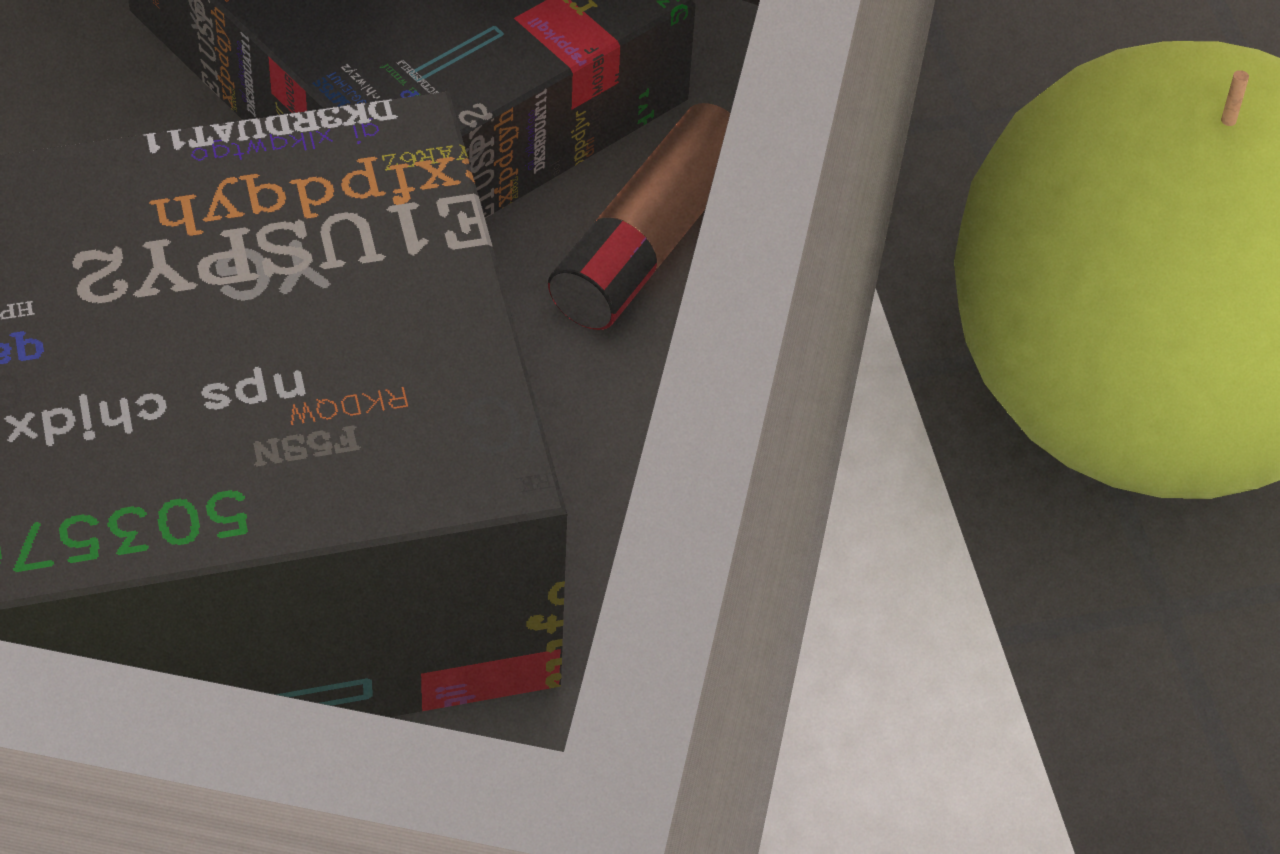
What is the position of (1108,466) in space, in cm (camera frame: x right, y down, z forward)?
(7.9, 0.7, 49.4)

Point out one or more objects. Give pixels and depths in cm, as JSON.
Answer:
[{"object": "battery", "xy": [641, 222], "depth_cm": 53.4}]

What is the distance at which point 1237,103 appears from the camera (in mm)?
474

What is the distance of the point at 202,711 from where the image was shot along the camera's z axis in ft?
0.742

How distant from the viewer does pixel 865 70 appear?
12.59 inches

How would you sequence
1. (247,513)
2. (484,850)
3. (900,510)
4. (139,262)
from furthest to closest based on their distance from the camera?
(900,510)
(139,262)
(247,513)
(484,850)

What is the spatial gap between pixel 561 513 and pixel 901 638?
0.079m

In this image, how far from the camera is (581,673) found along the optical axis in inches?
19.26

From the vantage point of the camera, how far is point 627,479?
0.515m

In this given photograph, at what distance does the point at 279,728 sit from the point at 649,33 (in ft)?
1.107

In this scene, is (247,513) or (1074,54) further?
(1074,54)

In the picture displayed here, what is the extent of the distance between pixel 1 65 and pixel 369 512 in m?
0.171

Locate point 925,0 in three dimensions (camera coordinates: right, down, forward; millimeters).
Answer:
(50, -75, 521)

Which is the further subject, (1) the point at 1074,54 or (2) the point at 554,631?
(1) the point at 1074,54

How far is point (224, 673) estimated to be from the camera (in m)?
0.460

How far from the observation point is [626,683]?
9.03 inches

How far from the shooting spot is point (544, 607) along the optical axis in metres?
0.467

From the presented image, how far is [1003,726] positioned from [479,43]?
0.159 m
